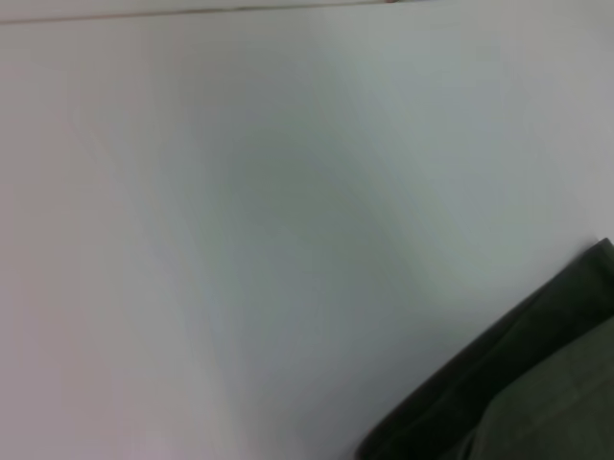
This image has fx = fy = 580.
Depth estimate for the shirt seen at <537, 382>, please. Give it in cm. Digits only.

26.5

Depth estimate for pixel <224, 245>, please. Give it in cm. Digits only.

24.4

Depth estimate for pixel <463, 441>, please. Give it in cm. Digits only.

24.0

